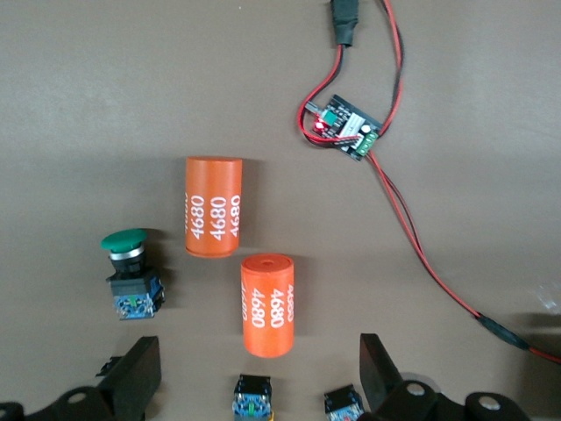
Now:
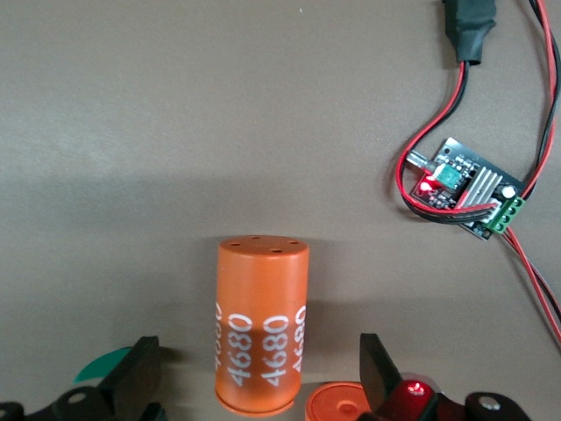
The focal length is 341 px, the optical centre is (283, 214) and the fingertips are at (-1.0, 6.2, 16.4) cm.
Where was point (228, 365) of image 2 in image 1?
[191, 227]
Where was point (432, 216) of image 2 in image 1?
[320, 143]
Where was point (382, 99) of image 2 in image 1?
[292, 68]
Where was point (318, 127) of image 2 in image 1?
[251, 86]
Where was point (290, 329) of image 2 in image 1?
[227, 207]
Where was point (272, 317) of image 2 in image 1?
[215, 197]
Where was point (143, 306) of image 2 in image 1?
[142, 202]
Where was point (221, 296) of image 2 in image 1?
[187, 186]
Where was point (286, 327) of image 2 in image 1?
[225, 205]
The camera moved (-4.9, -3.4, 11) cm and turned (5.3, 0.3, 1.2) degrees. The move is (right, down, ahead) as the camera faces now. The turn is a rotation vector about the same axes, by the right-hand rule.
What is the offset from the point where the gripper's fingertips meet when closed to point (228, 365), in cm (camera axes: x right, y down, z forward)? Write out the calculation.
Same point in image 1: (191, 227)
Lens distortion: small
With the camera's turn undone = (191, 227) rotated by (-5.3, -0.3, -1.2) degrees = (189, 261)
Disparity in y = 261 - 365 = -104 px
Pixels from centre = 261 - 214 = 47 px
Depth = (focal length * move down - pixels from centre * move ahead) / disparity = (341 * (-3.4) - 47 * 11) / (-104) = (-1159.4 - 517) / (-104) = -1676.4 / (-104) = 16.1 cm
Right of the camera = (x - centre x) * depth / focal length = (228 - 283) * 16.1 / 341 = -2.6 cm
Down from the camera = (y - centre y) * depth / focal length = (365 - 214) * 16.1 / 341 = 7.1 cm
From the fingertips = (right, down, depth) - fingertips = (-2.6, 7.1, 16.1) - (-1.0, 6.2, 16.4) = (-1.6, 0.9, -0.3) cm
Would closing now pinch that exact spot? yes
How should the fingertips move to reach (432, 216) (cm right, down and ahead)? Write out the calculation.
Same point in image 1: (320, 143)
Lens distortion: small
With the camera's turn undone = (320, 143) rotated by (-5.3, -0.3, -1.2) degrees = (317, 175)
Disparity in x = 317 - 432 = -115 px
Pixels from centre = 317 - 283 = 34 px
Depth = (focal length * move right - pixels from centre * move ahead) / disparity = (341 * (-4.9) - 34 * 11) / (-115) = (-1670.9 - 374) / (-115) = -2044.9 / (-115) = 17.8 cm
Right of the camera = (x - centre x) * depth / focal length = (432 - 283) * 17.8 / 341 = 7.8 cm
Down from the camera = (y - centre y) * depth / focal length = (216 - 214) * 17.8 / 341 = 0.1 cm
From the fingertips = (right, down, depth) - fingertips = (7.8, 0.1, 17.8) - (-1.0, 6.2, 16.4) = (8.8, -6.1, 1.4) cm
Would closing now pinch that exact spot? no
